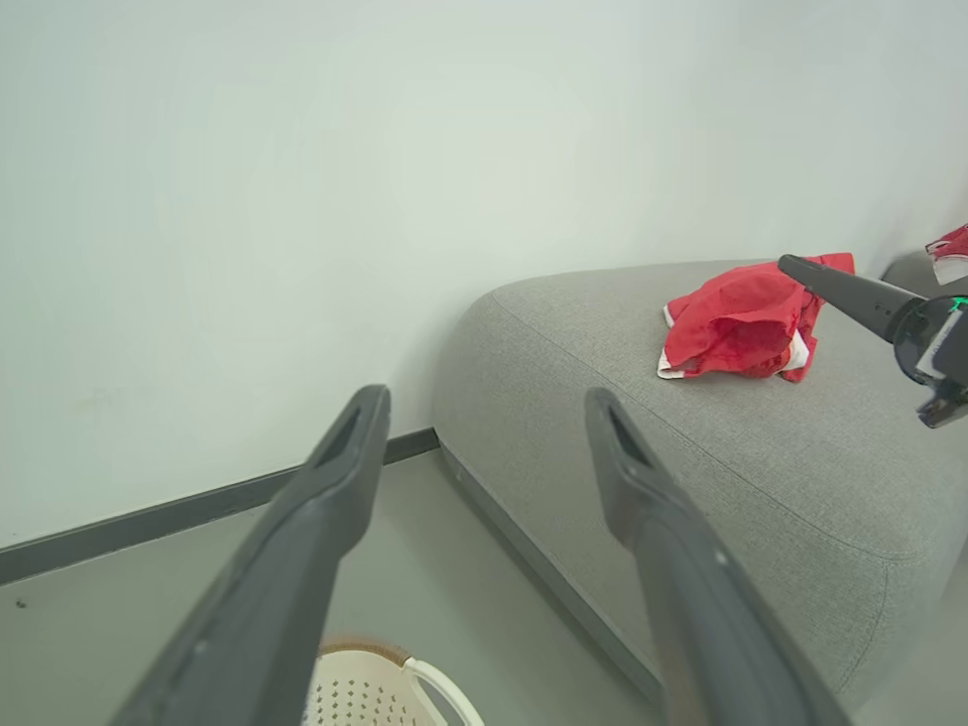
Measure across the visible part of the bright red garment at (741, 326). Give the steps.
True size ≈ 10.2 cm
Edges: (740, 373), (744, 267)
Apparent size = √((744 - 740)² + (373 - 267)²) = 106 px
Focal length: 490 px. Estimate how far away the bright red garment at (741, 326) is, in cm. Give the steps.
Depth = focal length · true size / apparent size = 490 · 10.2 / 106 = 47.2 cm
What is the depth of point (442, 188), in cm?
57.7
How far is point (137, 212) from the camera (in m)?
0.42
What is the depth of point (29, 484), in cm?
50.3
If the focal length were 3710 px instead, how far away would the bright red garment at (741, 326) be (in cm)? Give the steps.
Depth = focal length · true size / apparent size = 3710 · 10.2 / 106 = 357.0 cm
